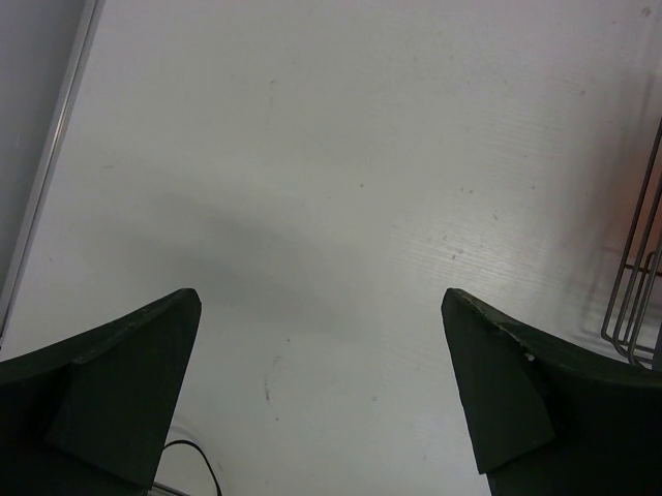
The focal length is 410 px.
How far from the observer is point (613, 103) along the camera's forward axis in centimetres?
33.9

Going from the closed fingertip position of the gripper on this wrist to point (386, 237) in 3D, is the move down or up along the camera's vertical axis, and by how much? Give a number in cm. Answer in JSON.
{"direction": "up", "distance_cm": 3.1}

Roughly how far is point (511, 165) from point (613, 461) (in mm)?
323

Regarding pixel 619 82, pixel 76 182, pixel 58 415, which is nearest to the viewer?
pixel 58 415

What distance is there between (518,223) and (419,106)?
0.436 ft

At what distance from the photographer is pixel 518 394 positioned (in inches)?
3.50

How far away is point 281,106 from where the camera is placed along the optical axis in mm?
362

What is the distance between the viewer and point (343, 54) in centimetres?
35.7

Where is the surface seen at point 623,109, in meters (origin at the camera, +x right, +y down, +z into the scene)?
(0.245, -0.123, 0.338)

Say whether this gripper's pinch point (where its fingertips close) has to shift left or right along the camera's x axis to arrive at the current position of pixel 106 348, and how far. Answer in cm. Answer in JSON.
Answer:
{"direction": "left", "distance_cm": 4.5}

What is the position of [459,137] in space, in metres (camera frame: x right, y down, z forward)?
(0.109, -0.100, 0.349)

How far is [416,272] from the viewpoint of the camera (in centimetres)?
35.3

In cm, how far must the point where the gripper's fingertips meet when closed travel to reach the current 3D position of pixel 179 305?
4.8

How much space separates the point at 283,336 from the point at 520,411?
0.294 m

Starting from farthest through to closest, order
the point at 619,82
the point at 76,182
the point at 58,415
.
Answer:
1. the point at 76,182
2. the point at 619,82
3. the point at 58,415

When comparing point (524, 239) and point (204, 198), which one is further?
point (204, 198)

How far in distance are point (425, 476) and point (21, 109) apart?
524 mm

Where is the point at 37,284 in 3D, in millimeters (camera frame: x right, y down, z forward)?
(-285, 30, 385)

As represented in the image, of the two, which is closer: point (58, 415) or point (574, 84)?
point (58, 415)

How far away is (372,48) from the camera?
355 millimetres

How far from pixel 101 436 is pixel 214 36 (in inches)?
14.63

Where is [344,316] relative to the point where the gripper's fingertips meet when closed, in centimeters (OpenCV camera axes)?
(1.6, 4.0, 21.1)

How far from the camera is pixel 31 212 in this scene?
15.36 inches

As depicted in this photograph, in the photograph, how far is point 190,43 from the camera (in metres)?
0.369

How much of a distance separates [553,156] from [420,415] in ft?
0.832

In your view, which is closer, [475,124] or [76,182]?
[475,124]

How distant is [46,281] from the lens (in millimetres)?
384
